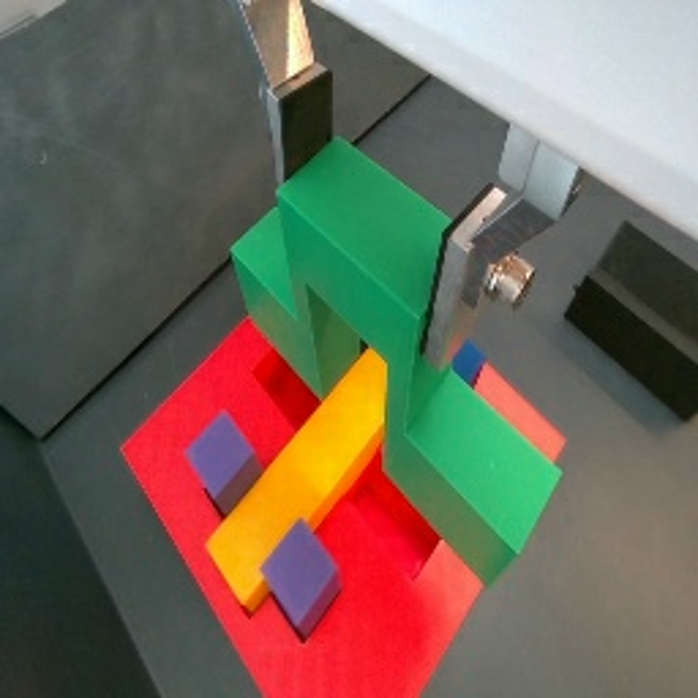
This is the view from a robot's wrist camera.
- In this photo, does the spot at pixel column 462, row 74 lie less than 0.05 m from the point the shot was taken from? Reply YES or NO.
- NO
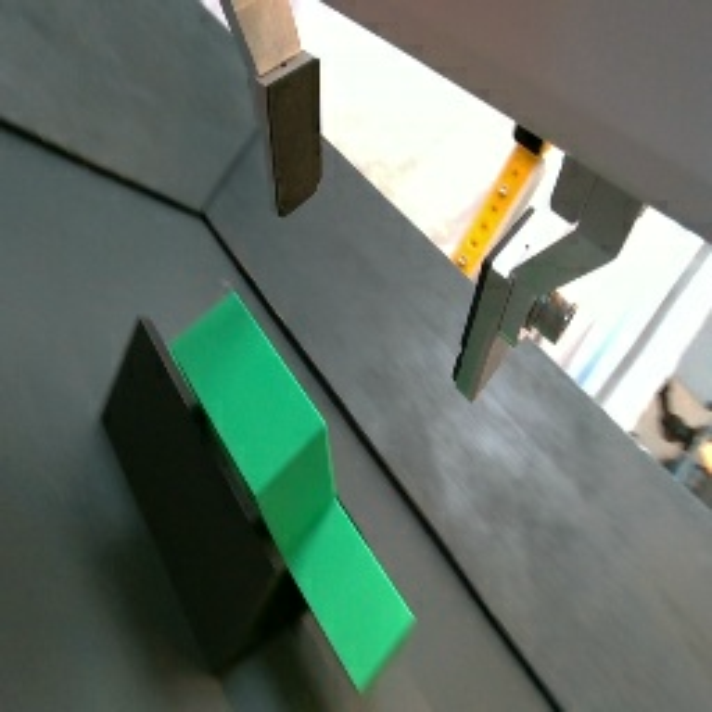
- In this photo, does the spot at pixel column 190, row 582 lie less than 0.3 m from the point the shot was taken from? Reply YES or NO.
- YES
